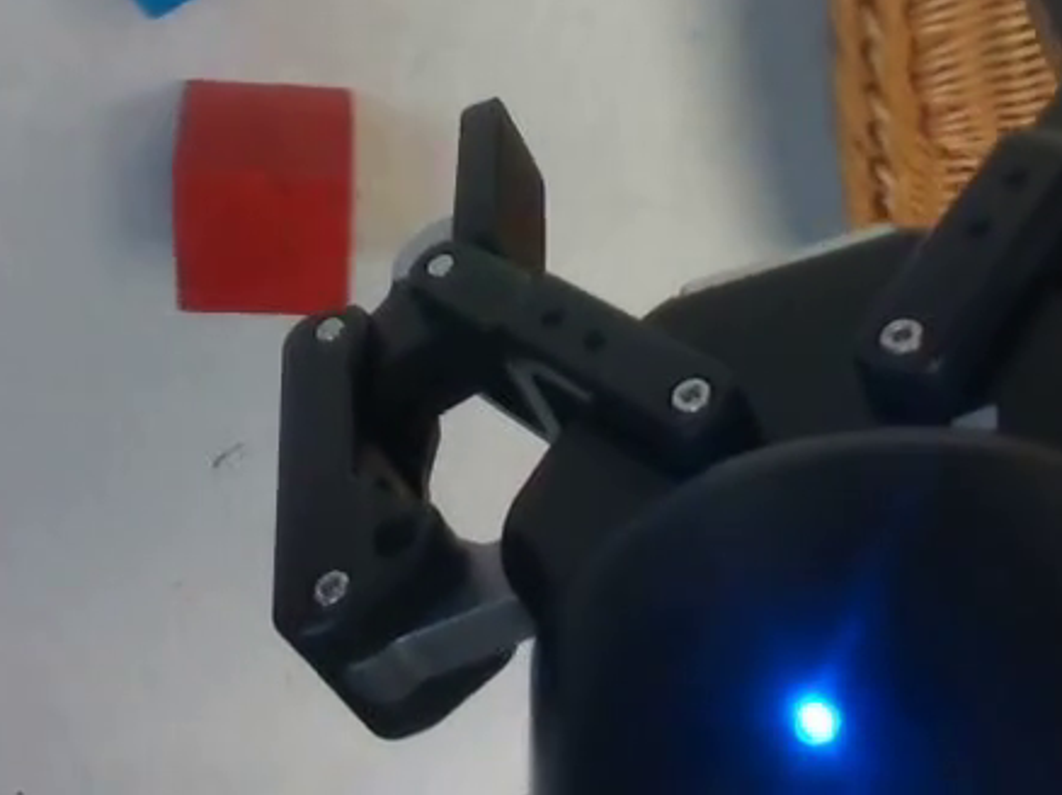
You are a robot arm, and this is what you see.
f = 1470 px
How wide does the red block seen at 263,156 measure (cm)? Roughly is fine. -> Somewhere near 5 cm.
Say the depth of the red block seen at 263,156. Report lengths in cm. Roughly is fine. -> It's roughly 41 cm from the lens.
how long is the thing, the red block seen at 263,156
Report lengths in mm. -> Best guess, 67 mm.
